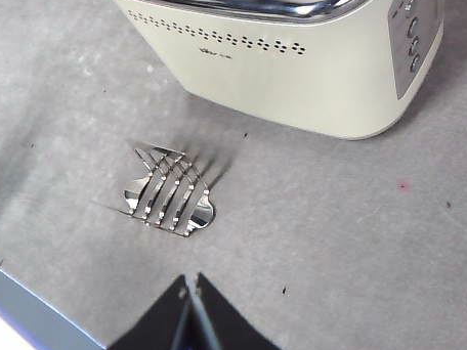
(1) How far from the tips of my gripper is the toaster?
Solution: 230 mm
